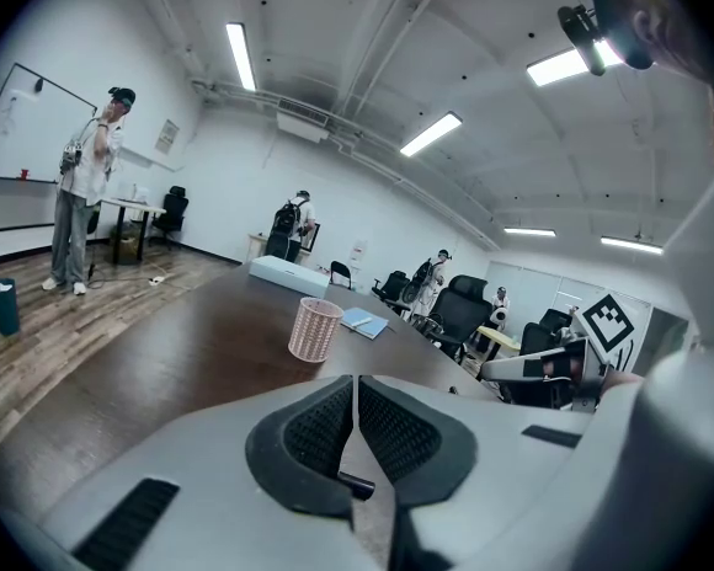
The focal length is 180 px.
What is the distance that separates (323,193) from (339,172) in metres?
0.600

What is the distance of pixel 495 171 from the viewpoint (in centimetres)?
308.1

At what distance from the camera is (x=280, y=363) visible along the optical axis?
290mm

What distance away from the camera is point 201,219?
300.7 cm

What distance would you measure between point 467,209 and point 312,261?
4440mm

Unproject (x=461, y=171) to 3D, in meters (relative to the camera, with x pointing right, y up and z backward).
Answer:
(2.485, 2.714, -3.680)

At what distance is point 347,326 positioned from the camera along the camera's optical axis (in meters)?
0.564

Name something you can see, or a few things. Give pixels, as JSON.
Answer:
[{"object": "pink mesh pen holder", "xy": [315, 329]}]

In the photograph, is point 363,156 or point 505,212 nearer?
point 363,156

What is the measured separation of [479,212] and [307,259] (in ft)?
16.481

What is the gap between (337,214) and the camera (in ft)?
12.531

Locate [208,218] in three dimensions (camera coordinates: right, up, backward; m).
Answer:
(-3.021, 1.370, -3.056)

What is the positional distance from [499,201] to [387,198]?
3.127m

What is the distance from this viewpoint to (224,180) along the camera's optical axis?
299.0cm

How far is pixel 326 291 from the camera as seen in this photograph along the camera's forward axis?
0.920m

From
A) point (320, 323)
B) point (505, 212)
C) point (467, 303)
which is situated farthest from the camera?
point (505, 212)

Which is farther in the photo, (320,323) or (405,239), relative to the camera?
(405,239)

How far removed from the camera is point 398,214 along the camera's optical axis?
13.784ft
